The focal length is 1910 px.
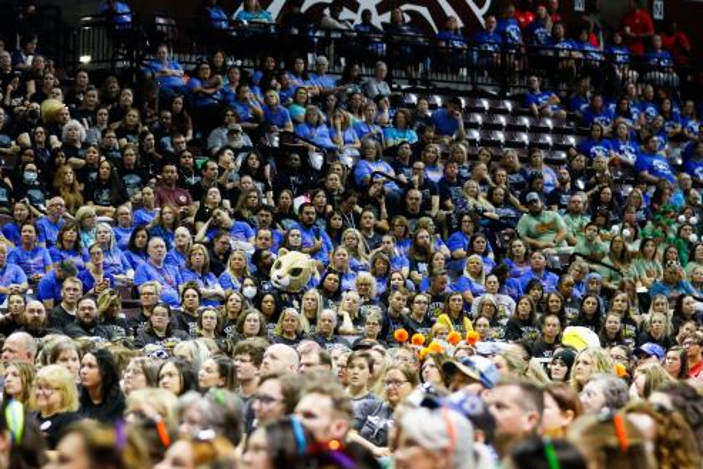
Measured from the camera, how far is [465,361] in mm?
9737

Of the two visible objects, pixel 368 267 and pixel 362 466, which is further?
pixel 368 267

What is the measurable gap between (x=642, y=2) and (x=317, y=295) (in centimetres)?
1376

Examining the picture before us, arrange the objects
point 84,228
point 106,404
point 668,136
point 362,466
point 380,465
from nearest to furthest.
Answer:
point 362,466, point 380,465, point 106,404, point 84,228, point 668,136

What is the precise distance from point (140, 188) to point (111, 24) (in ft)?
10.9

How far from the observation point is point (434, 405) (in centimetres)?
657

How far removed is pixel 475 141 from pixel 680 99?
4.55m

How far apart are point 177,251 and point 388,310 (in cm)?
184

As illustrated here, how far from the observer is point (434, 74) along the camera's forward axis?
23201mm

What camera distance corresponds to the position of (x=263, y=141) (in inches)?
756

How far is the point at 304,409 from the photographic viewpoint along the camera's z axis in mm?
6323

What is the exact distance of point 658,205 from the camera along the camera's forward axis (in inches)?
822

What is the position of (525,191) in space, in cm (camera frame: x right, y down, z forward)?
(187, -46, 2067)

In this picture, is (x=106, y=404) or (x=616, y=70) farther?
(x=616, y=70)

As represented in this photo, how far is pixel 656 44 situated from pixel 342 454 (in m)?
20.6

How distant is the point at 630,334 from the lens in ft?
55.2

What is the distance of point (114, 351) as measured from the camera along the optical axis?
10268 millimetres

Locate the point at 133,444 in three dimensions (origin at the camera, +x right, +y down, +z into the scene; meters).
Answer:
(-0.60, 0.57, 5.19)

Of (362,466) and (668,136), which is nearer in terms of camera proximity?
(362,466)

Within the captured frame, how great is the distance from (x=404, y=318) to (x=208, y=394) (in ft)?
26.4

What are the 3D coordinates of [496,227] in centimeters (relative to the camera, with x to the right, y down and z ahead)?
(146, -7, 1928)

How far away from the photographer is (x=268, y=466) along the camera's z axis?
5589 millimetres

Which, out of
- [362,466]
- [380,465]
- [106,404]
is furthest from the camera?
[106,404]
